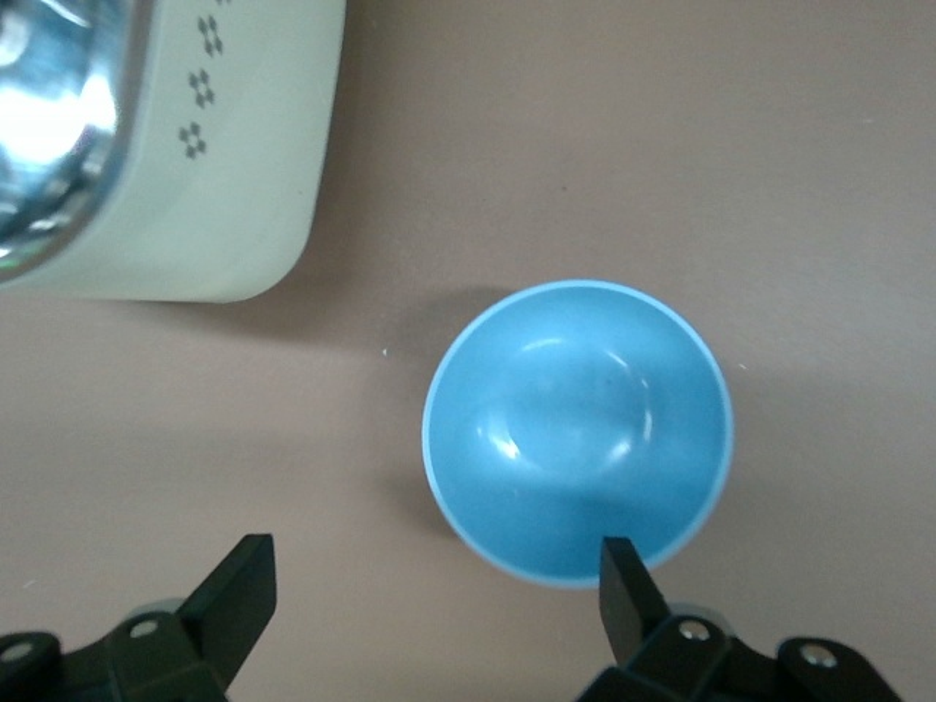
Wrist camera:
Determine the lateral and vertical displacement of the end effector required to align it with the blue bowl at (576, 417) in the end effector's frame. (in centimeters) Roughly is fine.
Right 6 cm, up 2 cm.
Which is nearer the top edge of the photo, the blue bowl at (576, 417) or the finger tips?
The blue bowl at (576, 417).
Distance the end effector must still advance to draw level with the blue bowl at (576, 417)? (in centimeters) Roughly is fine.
~12 cm.
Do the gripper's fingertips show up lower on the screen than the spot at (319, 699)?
Nope.
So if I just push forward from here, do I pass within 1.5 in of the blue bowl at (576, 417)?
Nope.
